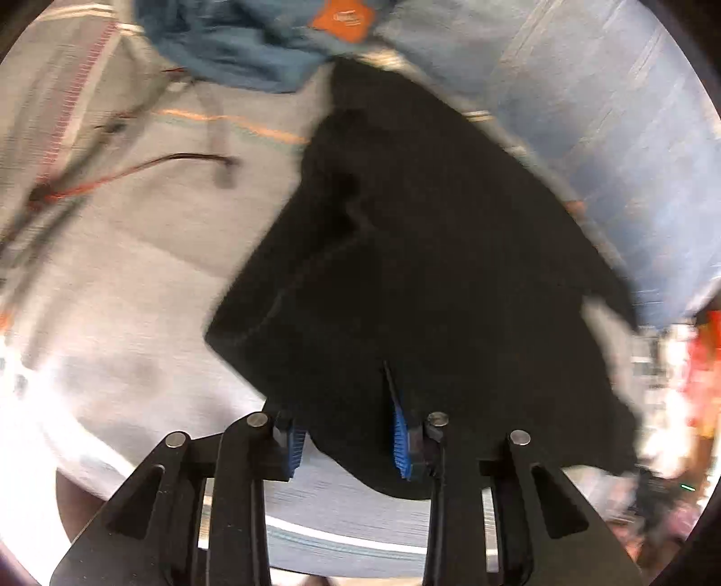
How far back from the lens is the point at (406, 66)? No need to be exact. 25cm.
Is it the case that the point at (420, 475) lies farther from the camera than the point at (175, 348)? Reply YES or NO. NO.
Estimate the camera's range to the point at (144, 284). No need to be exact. 11cm.
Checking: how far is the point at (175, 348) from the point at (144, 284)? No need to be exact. 4cm.
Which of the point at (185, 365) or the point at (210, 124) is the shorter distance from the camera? The point at (185, 365).
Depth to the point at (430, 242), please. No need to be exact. 16cm.
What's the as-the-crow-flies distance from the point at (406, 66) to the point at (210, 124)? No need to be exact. 25cm.
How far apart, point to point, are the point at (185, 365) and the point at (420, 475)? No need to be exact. 11cm.
